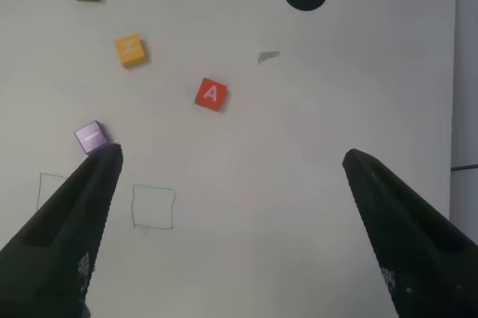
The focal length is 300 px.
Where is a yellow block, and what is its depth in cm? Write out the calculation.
Location: (130, 49)
Endpoints: (126, 37), (135, 64)
Span in the image = √((135 - 126)² + (64 - 37)²) = 28 px
True span ≈ 3.3 cm
Depth = focal length · true span / span in the image = 300 · 3.3 / 28 = 35.4 cm
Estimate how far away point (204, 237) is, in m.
0.356
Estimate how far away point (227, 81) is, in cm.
37.3
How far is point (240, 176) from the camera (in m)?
0.363
